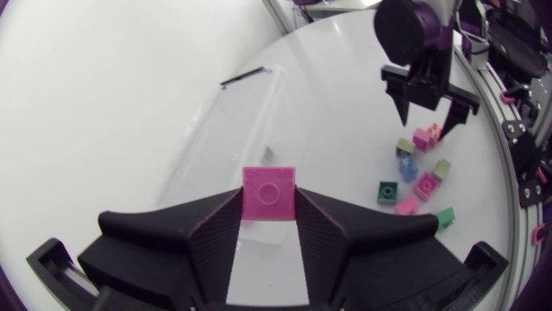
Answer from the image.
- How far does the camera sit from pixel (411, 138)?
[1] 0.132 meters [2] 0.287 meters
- 2
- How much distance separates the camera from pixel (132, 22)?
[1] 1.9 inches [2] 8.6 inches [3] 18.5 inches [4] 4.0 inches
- 3
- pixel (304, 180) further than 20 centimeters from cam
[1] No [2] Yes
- 2
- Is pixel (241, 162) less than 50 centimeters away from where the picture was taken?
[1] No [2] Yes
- 2
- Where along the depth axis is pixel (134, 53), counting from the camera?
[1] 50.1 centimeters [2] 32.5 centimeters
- 1
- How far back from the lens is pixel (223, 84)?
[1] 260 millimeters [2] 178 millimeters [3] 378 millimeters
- 3
